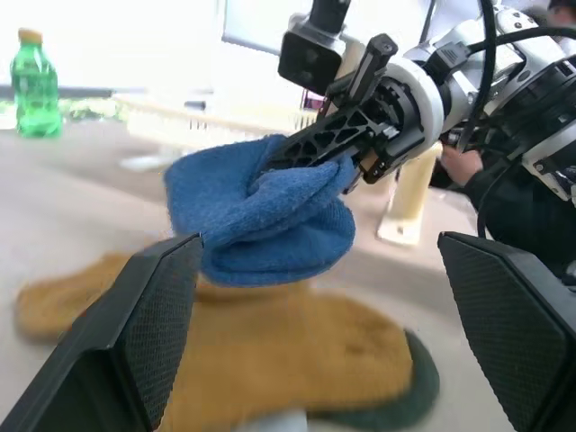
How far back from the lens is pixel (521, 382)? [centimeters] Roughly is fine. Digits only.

7

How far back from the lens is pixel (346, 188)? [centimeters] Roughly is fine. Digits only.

18

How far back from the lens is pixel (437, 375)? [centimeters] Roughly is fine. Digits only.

21

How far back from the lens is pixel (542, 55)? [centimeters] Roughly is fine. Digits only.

22

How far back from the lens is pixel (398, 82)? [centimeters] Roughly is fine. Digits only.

19

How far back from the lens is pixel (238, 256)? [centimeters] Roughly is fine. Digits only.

15

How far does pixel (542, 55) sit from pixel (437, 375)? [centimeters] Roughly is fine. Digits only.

21

